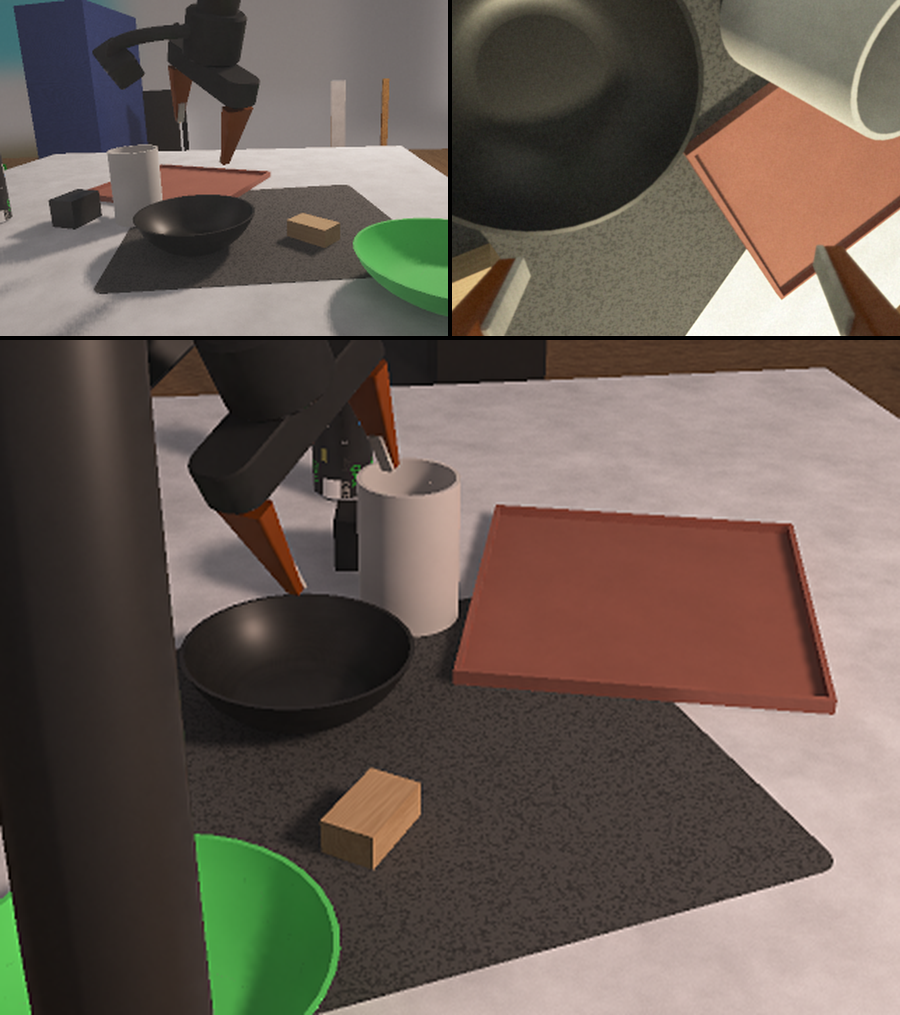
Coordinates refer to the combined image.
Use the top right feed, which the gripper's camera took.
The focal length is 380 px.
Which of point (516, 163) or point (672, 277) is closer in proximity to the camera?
point (516, 163)

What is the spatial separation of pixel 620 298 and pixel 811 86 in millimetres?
237

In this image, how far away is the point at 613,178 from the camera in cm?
22.5

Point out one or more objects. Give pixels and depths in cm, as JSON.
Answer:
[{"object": "mug", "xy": [834, 49], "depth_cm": 15.4}, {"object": "tray", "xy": [802, 180], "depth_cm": 33.8}, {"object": "bowl", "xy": [561, 103], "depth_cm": 21.2}, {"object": "block", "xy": [463, 276], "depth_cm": 22.5}]

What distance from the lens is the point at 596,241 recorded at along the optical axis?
0.28m

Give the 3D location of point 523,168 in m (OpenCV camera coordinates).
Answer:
(-0.085, 0.000, 0.213)

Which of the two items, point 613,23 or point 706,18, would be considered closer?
point 613,23

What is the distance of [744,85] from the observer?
26.2cm

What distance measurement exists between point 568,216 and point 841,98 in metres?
0.15

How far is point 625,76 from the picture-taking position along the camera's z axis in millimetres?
216

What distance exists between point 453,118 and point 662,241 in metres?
0.18

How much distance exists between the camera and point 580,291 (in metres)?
0.30

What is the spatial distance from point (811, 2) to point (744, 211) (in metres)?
0.20

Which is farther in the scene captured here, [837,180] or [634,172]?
[837,180]

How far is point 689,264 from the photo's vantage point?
0.34 meters

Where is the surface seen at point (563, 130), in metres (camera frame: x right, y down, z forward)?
(-0.065, -0.022, 0.221)

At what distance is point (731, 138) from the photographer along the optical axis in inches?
10.95

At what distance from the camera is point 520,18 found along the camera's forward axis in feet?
0.60
